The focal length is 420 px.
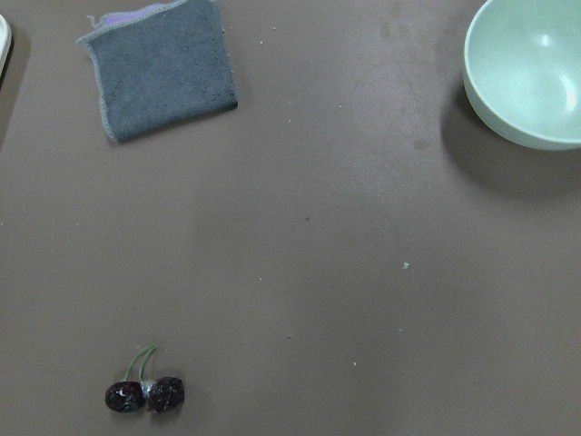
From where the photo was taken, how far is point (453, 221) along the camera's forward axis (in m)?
0.331

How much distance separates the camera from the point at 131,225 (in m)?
0.365

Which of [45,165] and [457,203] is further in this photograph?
[45,165]

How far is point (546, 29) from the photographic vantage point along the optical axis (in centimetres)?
33.7

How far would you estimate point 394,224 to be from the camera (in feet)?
1.102

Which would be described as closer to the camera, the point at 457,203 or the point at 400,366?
the point at 400,366

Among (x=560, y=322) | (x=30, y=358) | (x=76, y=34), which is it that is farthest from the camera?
(x=76, y=34)

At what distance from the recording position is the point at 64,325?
352 millimetres

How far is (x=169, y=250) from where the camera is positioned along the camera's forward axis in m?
0.355

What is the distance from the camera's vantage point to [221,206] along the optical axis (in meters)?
0.358

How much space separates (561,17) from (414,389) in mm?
310

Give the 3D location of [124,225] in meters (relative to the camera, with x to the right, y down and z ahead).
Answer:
(-0.145, 0.008, 0.366)

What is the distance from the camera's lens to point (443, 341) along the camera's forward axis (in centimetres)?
31.1

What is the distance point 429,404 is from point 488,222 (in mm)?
143

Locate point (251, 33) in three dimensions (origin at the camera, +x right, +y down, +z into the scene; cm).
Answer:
(-3.7, -17.2, 39.5)

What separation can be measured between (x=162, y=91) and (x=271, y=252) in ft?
0.584

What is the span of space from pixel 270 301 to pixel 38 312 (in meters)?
0.201

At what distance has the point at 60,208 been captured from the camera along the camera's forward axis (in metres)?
0.377

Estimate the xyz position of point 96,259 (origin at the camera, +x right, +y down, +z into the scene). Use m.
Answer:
(-0.168, 0.037, 0.362)

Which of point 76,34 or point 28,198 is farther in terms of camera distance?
point 76,34

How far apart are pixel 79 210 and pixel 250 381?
213 mm

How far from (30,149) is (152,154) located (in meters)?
0.123

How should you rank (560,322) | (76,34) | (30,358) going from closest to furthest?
1. (560,322)
2. (30,358)
3. (76,34)
